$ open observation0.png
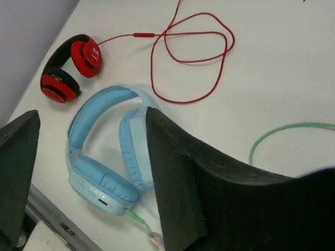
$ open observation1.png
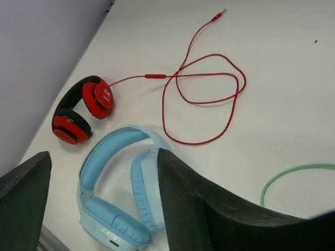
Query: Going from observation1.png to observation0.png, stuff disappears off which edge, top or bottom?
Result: top
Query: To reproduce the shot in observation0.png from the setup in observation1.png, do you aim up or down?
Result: down
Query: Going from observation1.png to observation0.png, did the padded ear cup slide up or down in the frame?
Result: up
